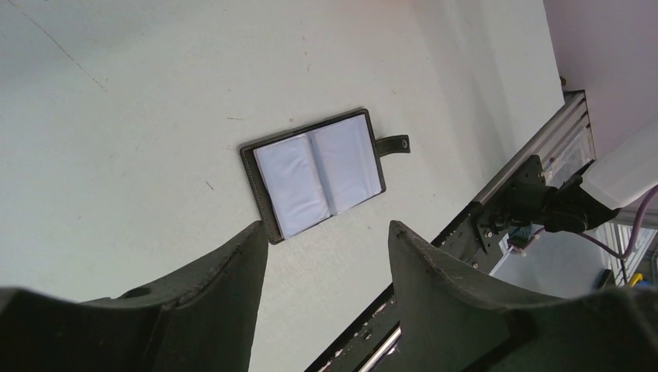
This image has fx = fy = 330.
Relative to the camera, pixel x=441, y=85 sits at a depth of 46 cm.
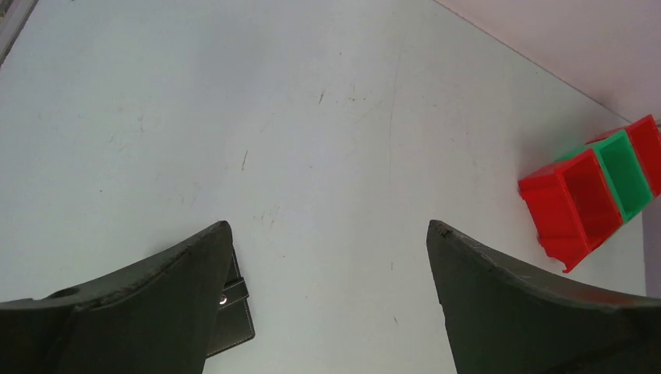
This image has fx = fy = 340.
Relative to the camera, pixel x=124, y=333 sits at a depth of 7 cm.
